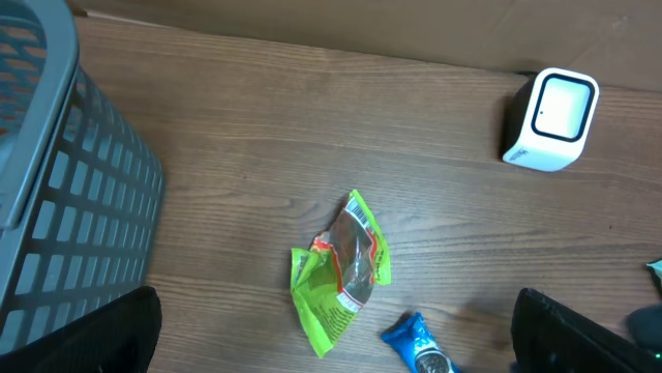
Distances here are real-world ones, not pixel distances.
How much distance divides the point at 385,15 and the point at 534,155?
292mm

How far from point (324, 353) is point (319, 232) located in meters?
0.154

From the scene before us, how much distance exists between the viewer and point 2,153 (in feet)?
1.302

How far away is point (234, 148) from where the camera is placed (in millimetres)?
497

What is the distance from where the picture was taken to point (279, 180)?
48.9 centimetres

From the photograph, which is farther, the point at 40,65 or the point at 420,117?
the point at 420,117

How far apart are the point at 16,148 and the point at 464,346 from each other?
50.3cm

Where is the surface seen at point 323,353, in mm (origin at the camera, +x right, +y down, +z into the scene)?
(-12, 206, 416)

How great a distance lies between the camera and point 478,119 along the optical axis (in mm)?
529

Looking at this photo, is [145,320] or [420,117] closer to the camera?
[145,320]

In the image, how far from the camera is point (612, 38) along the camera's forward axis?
1.519ft

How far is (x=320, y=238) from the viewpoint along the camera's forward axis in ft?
1.498

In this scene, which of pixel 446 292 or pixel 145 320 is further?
pixel 446 292

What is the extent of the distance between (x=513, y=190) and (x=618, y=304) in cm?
21.0

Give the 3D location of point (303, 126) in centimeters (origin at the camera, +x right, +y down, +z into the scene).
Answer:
(-4.5, -9.2, 51.1)

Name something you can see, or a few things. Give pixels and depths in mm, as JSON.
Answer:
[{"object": "grey basket", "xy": [62, 207], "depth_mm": 255}]

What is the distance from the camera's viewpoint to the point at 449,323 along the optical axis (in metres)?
0.452

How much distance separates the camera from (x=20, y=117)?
393 mm
